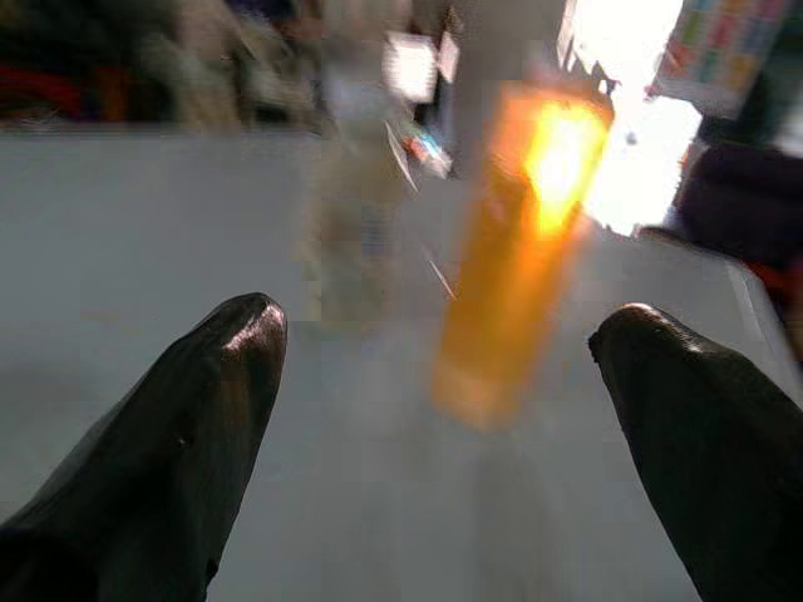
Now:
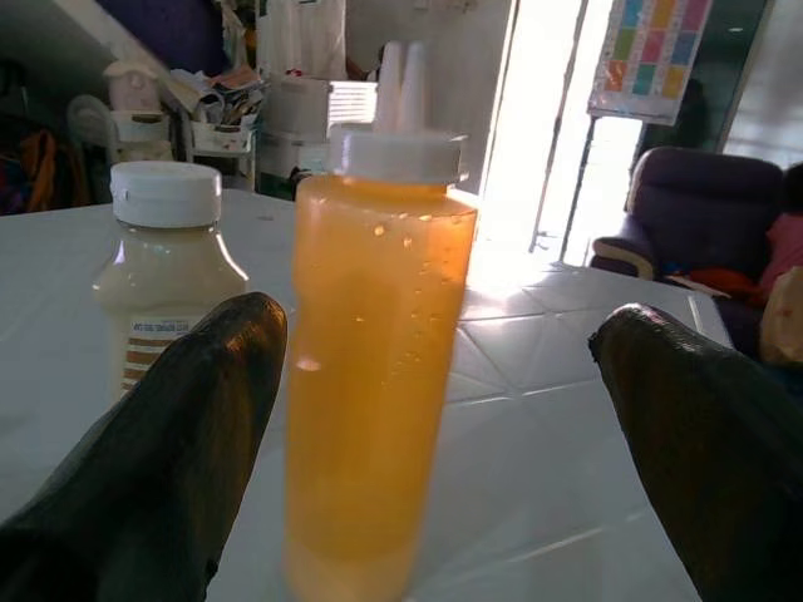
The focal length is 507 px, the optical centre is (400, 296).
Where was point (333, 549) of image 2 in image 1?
[505, 365]
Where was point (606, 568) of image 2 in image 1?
hidden
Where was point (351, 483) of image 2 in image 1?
[530, 314]
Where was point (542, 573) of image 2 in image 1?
hidden
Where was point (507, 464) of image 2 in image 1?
hidden
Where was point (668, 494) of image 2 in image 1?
on the gripper
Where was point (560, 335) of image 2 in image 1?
[631, 280]
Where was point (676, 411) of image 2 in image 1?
on the gripper
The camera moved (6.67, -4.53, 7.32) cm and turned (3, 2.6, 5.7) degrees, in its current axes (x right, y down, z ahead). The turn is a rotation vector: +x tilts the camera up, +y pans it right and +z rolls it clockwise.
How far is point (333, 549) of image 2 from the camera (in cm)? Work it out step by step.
Same point in image 1: (505, 365)
Lens distortion: small
With the camera's turn undone = (505, 365) rotated by (-3, -2.6, -5.7) degrees = (490, 382)
Parallax in y = 382 - 549 = -167 px
Pixels from centre = 382 - 296 = 86 px
Depth = (focal length * move down - pixels from centre * move ahead) / parallax = (507 * (-4.53) - 86 * 7.32) / (-167) = (-2296.71 - 629.52) / (-167) = -2926.23 / (-167) = 17.5 cm
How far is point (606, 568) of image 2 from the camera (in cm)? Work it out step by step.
Same point in image 1: hidden, so can't triangulate
Depth ~ 21.0 cm
